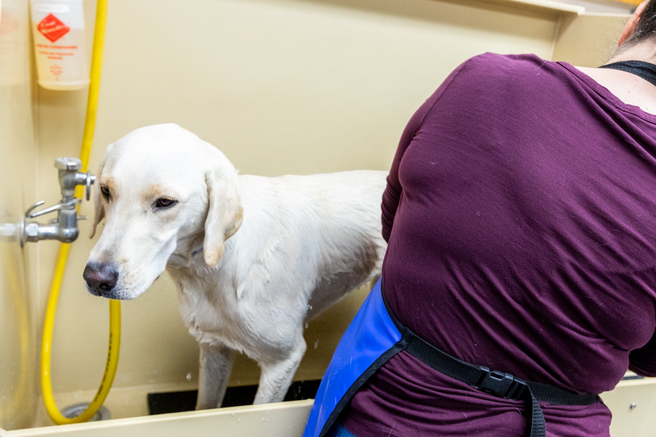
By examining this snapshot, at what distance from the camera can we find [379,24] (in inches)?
52.4

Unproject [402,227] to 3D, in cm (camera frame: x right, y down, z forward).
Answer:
(10, 1, 65)

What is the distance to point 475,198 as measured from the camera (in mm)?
562

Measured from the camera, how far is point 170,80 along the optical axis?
1188 mm

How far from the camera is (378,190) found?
1.26m

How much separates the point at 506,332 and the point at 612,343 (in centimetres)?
13

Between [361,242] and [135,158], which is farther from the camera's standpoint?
[361,242]

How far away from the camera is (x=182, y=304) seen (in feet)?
3.41

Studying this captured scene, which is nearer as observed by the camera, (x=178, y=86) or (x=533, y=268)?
(x=533, y=268)

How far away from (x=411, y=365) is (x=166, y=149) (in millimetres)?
511

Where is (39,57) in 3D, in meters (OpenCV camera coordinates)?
(-0.61, -0.34, 1.03)

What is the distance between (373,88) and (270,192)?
1.66 feet

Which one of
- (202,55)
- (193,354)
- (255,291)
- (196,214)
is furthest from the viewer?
(193,354)

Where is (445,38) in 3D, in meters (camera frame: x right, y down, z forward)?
(0.35, -0.53, 1.42)

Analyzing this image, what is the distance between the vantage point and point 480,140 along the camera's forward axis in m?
0.55

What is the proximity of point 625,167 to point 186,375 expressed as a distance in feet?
4.17

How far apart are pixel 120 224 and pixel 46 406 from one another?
0.60 metres

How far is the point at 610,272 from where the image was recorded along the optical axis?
53 centimetres

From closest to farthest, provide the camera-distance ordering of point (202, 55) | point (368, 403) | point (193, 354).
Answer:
point (368, 403) < point (202, 55) < point (193, 354)

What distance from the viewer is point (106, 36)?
112cm

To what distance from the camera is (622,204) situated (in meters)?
0.51

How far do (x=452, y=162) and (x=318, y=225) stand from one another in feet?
1.99

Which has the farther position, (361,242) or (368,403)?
(361,242)
